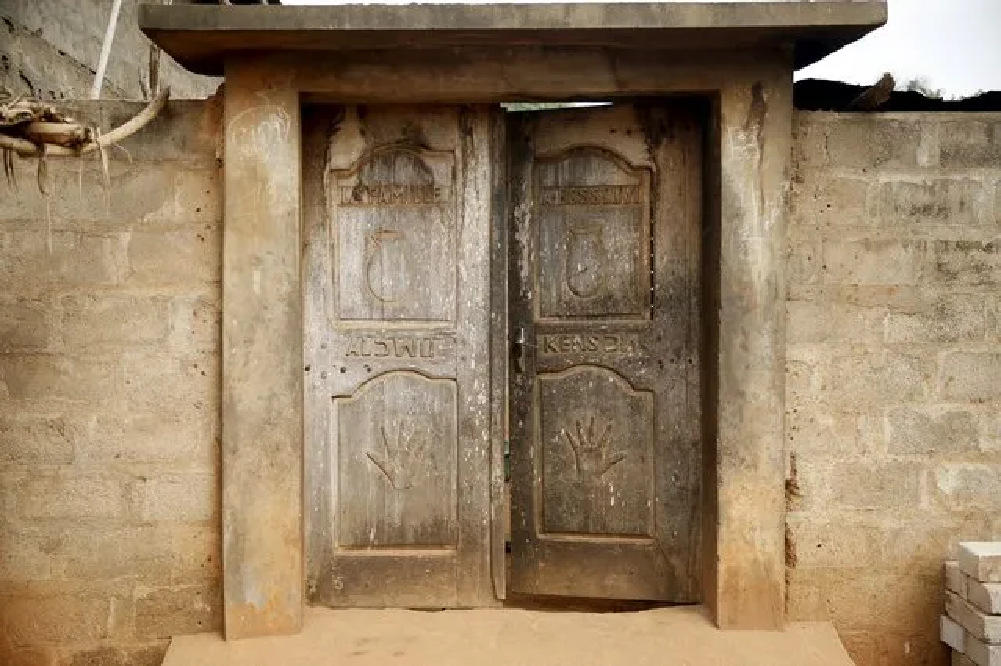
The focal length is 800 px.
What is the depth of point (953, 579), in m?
3.379
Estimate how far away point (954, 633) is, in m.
3.399
